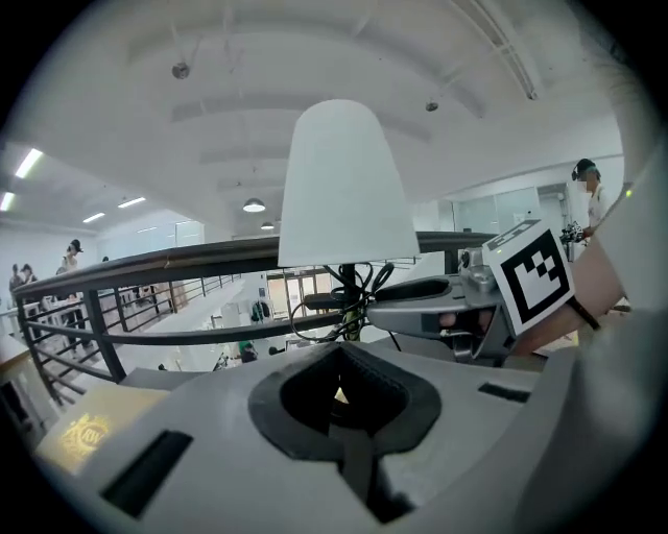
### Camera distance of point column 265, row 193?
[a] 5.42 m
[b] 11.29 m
a

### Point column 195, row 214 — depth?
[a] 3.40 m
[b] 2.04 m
a

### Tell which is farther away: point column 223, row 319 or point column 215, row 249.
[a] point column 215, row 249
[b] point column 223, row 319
b

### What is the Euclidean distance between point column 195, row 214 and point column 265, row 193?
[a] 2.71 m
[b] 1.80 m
a

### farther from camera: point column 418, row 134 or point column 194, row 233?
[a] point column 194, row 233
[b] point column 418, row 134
a

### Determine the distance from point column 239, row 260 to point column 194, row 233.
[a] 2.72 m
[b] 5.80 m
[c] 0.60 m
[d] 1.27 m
b

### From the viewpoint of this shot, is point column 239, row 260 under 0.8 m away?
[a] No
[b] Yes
b

